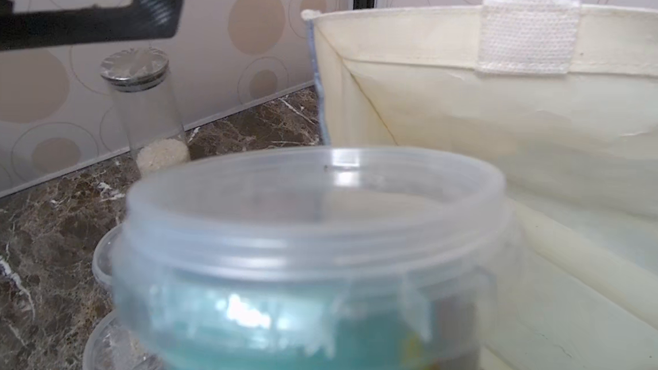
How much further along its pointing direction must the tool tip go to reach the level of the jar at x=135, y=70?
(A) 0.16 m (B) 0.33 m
B
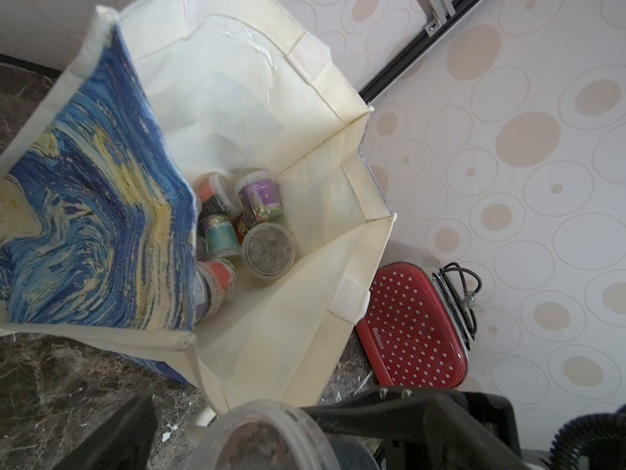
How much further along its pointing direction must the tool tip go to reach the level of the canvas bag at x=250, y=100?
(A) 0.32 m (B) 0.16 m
A
